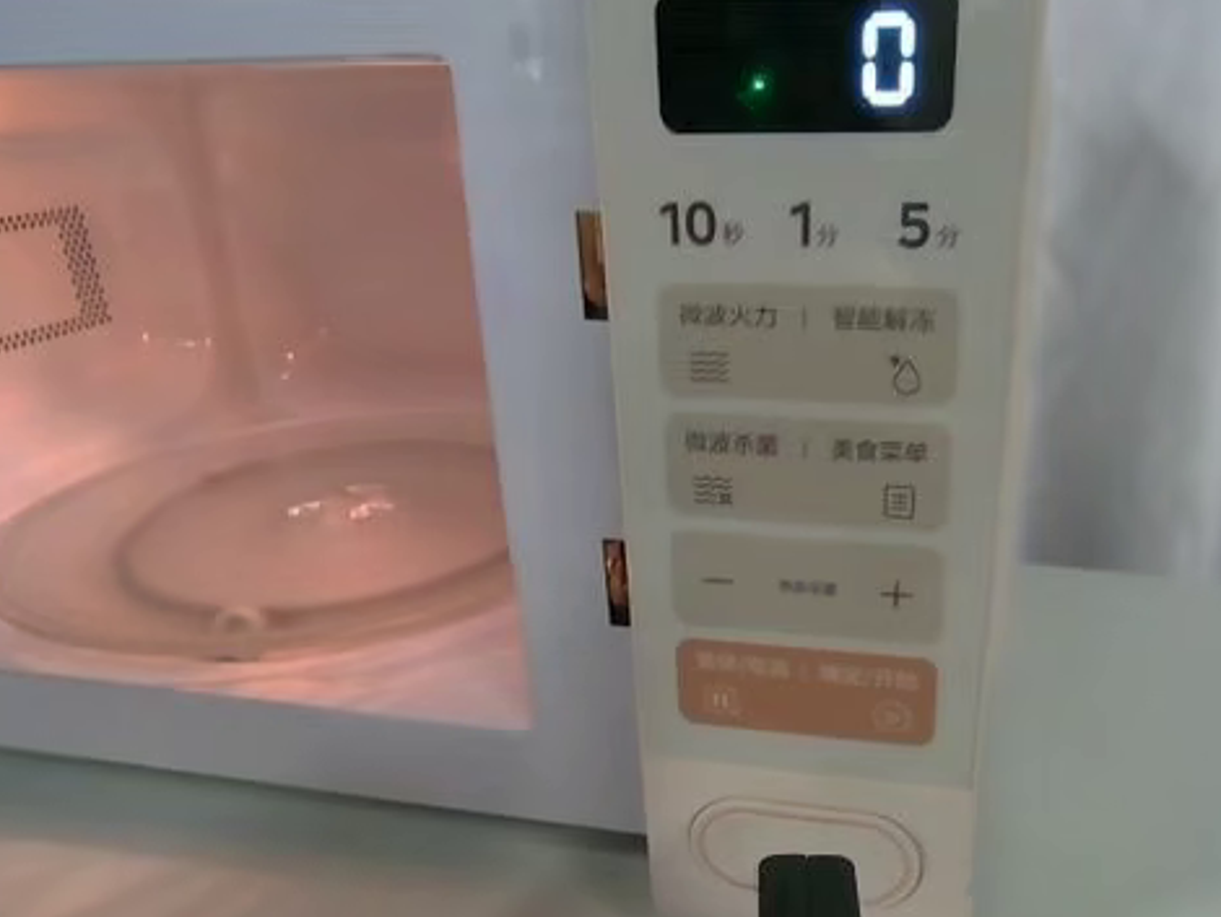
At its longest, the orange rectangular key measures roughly fifty-eight millimetres.
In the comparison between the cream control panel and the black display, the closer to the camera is the black display.
